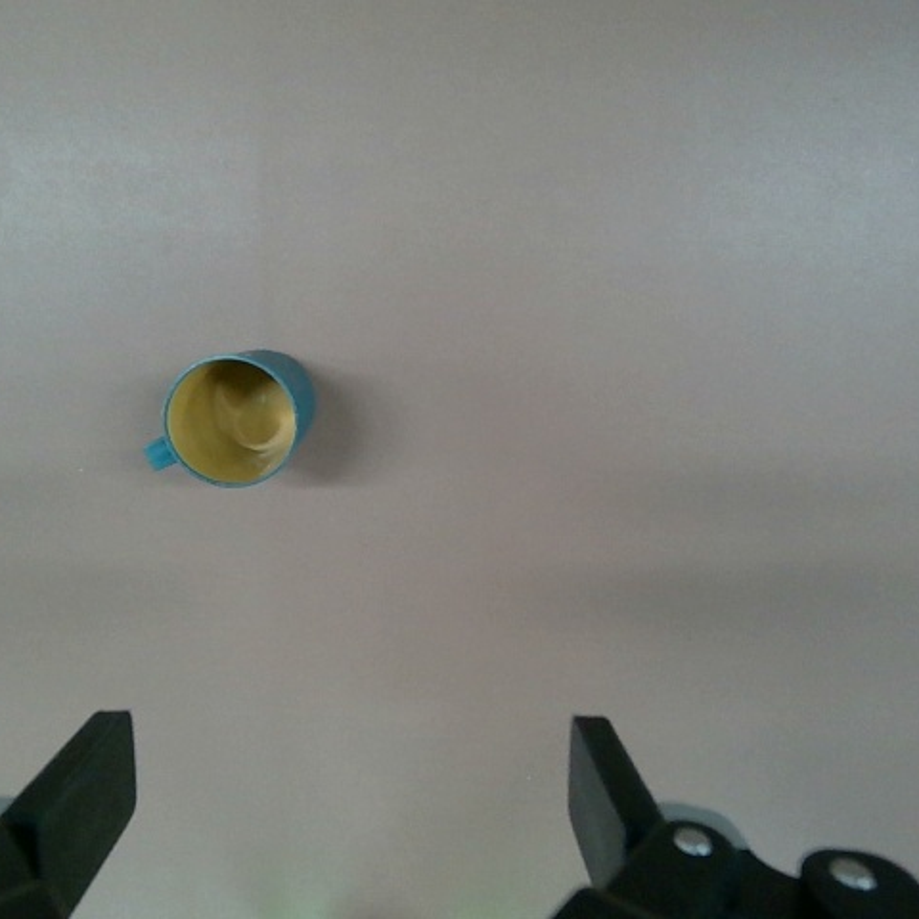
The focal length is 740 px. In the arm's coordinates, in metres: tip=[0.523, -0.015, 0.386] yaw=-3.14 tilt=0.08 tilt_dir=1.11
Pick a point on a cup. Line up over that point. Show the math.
Cup: at (240, 410)
Spot straight below the gripper: (407, 443)
Offset right in the picture ~ -0.122 m
Offset up in the picture ~ 0.026 m
Picture right, in the arm's axes = (cos(yaw), sin(yaw)) = (cos(-3.14), sin(-3.14)) = (-1.000, -0.002)
Picture up, in the arm's axes = (-sin(yaw), cos(yaw)) = (0.002, -1.000)
Move = offset right * picture right + offset up * picture up = -0.122 * (-1.000, -0.002) + 0.026 * (0.002, -1.000) = (0.122, -0.026) m
Target = tip + move = (0.523, -0.015) + (0.122, -0.026) = (0.645, -0.041) m
Distance to move = sqrt(0.122**2 + (-0.026)**2) = 0.125 m
Lined up before the move (within 0.02 m)? 0.125 >= 0.02, so no
